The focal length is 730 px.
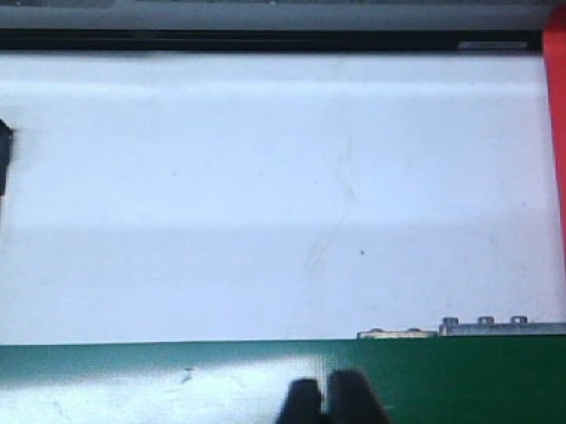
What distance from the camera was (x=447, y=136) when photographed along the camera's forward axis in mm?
395

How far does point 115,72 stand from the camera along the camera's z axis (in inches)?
16.60

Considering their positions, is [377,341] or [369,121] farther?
[369,121]

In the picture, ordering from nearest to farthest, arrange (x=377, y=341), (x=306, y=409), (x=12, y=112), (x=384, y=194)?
(x=306, y=409) → (x=377, y=341) → (x=384, y=194) → (x=12, y=112)

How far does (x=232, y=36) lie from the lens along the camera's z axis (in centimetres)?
42.1

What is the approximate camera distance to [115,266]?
37.9 centimetres

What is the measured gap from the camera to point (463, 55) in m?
0.41

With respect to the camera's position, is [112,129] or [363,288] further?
[112,129]

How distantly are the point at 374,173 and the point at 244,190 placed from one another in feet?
0.23

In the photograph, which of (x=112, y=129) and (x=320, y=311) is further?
(x=112, y=129)

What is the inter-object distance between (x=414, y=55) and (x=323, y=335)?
0.545 feet

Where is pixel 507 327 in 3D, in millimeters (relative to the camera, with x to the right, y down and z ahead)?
(89, 46, 286)

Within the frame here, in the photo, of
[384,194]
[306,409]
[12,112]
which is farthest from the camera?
[12,112]

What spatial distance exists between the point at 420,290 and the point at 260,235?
0.284 ft

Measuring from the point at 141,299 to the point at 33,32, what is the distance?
0.17 metres

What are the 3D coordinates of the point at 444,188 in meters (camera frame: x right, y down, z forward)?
(0.085, -0.012, 0.384)

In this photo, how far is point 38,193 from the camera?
0.40 m

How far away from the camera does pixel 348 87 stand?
409 millimetres

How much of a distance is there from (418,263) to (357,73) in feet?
0.38

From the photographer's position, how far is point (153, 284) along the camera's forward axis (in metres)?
0.38

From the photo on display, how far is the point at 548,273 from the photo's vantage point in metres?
0.36

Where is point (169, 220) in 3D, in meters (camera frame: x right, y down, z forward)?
(-0.059, 0.004, 0.387)

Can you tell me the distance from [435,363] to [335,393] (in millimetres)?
190
